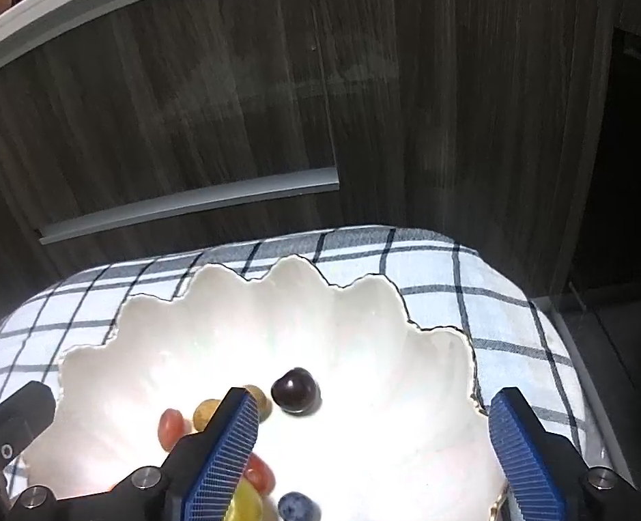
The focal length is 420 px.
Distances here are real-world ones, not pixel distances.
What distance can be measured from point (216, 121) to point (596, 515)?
0.599 metres

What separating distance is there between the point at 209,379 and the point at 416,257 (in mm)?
195

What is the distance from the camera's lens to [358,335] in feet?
0.834

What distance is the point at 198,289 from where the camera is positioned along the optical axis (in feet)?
0.947

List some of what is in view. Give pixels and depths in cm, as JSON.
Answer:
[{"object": "blueberry", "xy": [297, 511], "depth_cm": 19.4}]

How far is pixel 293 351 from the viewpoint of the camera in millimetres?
277

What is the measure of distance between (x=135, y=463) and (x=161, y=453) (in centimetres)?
2.1

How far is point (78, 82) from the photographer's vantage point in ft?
1.669

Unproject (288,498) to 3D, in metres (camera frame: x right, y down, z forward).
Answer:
(-0.020, 0.126, 0.199)

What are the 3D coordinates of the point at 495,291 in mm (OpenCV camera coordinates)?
(138, 24, 311)

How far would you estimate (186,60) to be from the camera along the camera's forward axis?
50.4 centimetres

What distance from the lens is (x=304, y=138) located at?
582mm

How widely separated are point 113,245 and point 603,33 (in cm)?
85.7

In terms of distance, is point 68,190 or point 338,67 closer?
point 338,67

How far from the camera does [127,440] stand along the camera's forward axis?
251mm

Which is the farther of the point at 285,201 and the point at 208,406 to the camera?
the point at 285,201

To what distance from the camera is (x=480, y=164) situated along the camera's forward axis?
1.972 feet

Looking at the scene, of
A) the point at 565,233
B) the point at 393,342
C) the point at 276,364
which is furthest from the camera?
the point at 565,233
